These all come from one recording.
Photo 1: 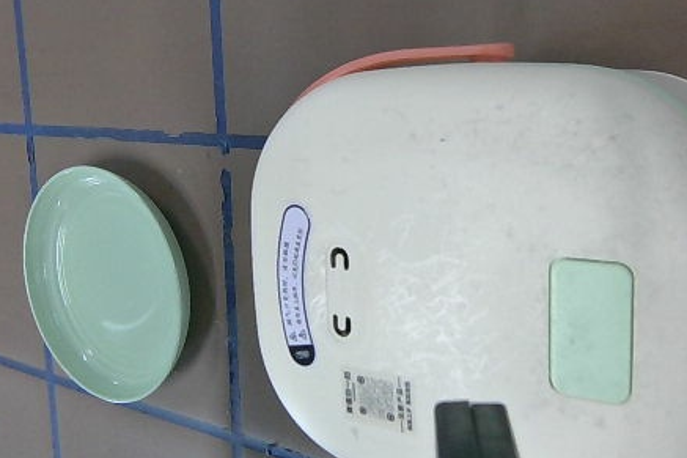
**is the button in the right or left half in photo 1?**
right

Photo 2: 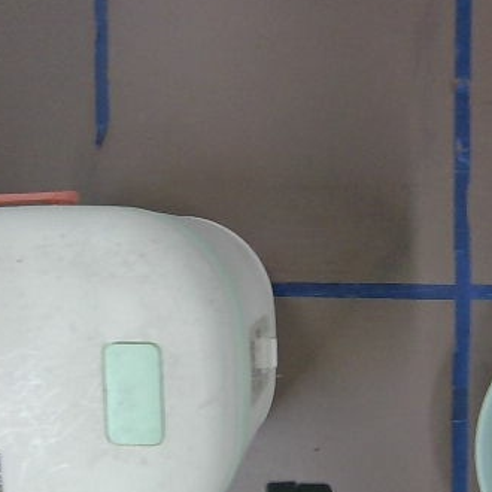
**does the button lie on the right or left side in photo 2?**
left

